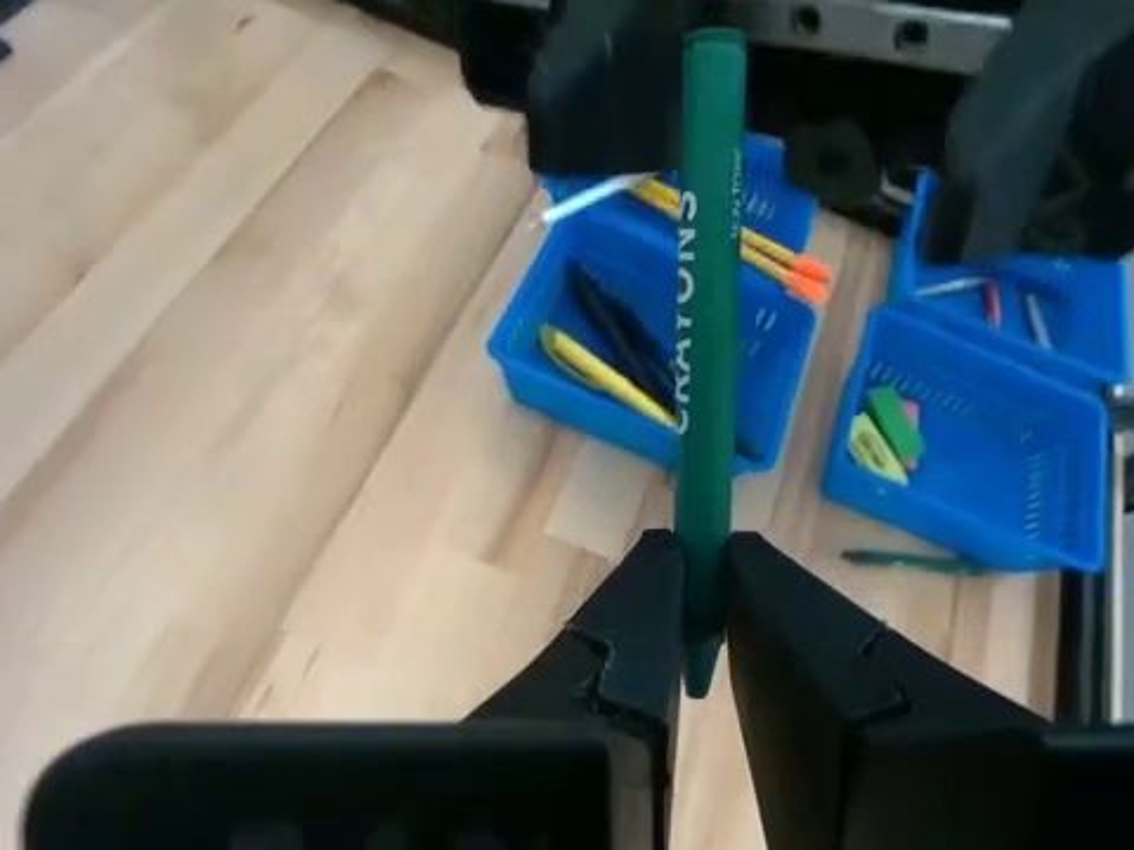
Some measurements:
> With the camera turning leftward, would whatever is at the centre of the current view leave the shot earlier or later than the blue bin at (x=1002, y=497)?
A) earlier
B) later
B
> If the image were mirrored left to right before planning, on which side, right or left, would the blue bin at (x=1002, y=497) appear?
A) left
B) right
A
